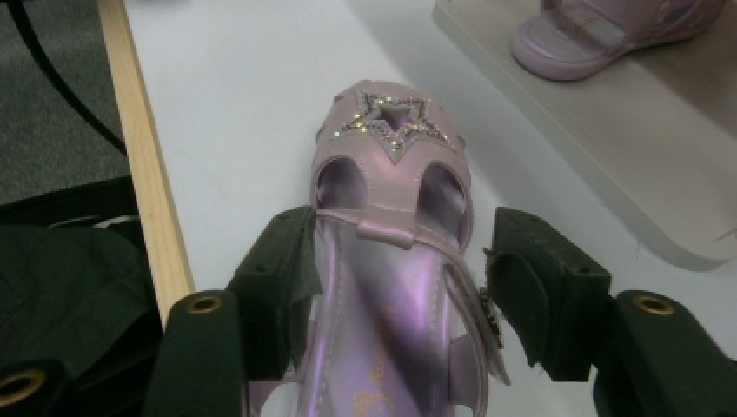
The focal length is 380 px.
Q1. the depth at point 604,226? Reply in plain English.
A1. The camera sees point 604,226 at a depth of 7.3 in.

Q2. Which is the far one, point 103,297 or point 730,270? Reply in plain English.
A2. Of the pair point 103,297 and point 730,270, the one farther out is point 103,297.

Q3. Is point 464,59 less than 20 in from the camera? Write 1 for yes and 0 for no.
A3. 1

Q4. Kindly provide the distance between point 103,297 and point 650,46. Reply in plain English.
A4. A string stretched from point 103,297 to point 650,46 would measure 16.3 in.

Q5. i need the depth for point 70,303
Reply in plain English.
A5. Seen from the camera, point 70,303 lies at a depth of 9.9 in.

Q6. What is the distance between the camera and point 631,99? Reply in plain English.
A6. From the lens, point 631,99 is about 8.9 in away.

Q7. Point 650,46 — depth? Reply in plain English.
A7. Measured from the camera, point 650,46 is 10.2 in away.

